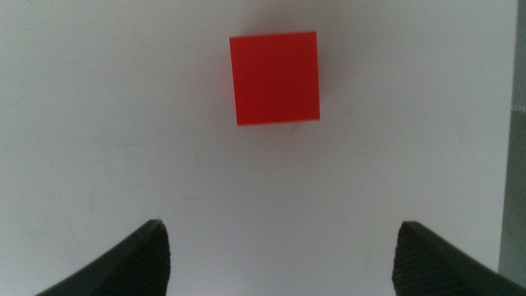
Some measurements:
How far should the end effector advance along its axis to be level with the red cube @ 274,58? 108 mm
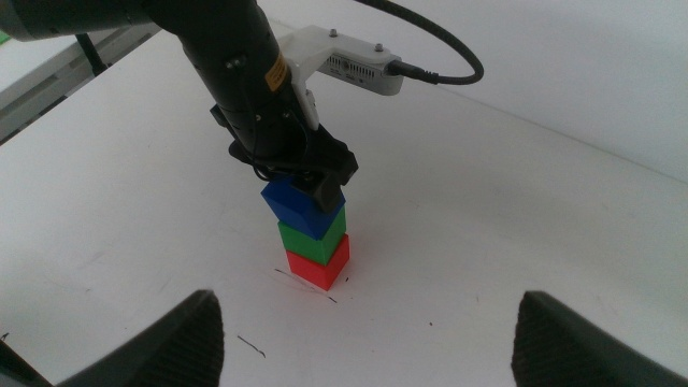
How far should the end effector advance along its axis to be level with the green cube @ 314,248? 331 mm
